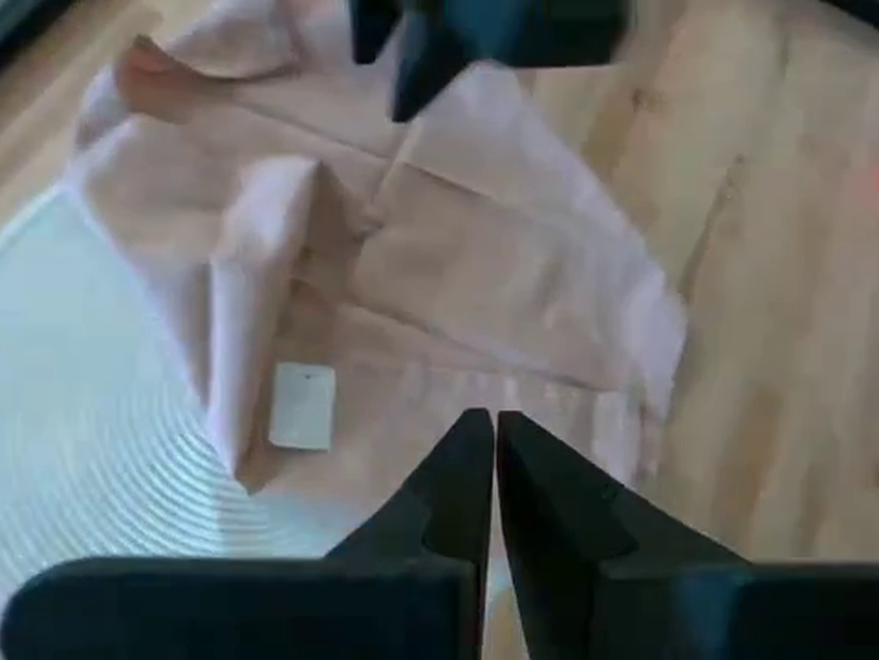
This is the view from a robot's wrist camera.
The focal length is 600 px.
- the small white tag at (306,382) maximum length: 5 cm
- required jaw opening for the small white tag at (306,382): 4 cm
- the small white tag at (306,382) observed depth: 37 cm
